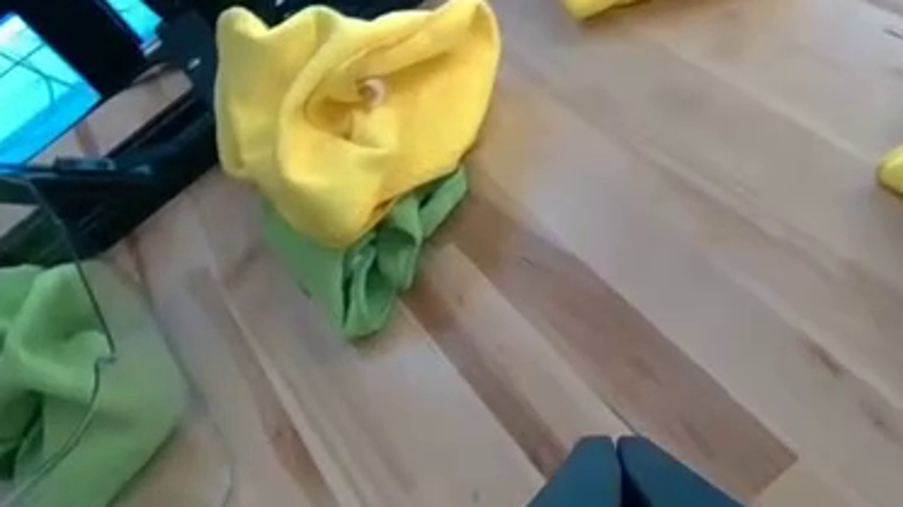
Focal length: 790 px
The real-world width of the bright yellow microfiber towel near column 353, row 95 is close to 0.155 metres.
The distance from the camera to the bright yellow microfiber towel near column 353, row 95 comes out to 0.435 metres.
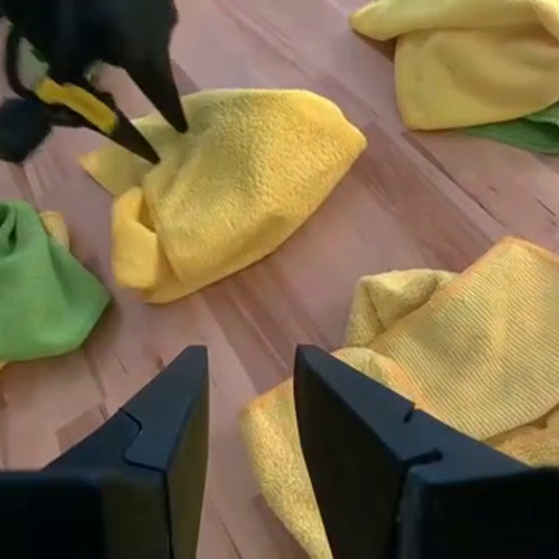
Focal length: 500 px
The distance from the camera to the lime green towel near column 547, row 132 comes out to 0.308 metres.
